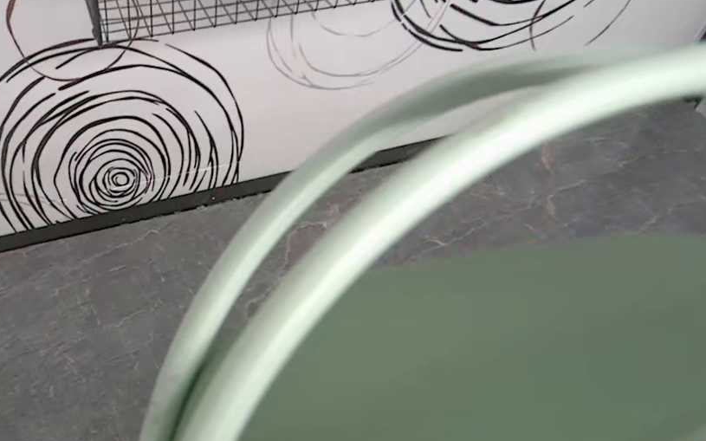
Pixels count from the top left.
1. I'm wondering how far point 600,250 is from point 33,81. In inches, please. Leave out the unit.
21.2
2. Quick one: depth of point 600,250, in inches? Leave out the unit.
4.0
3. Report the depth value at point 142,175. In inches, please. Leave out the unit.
25.0
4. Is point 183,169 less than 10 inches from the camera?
no
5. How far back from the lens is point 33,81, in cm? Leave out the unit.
49.9
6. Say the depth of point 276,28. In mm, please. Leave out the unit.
595
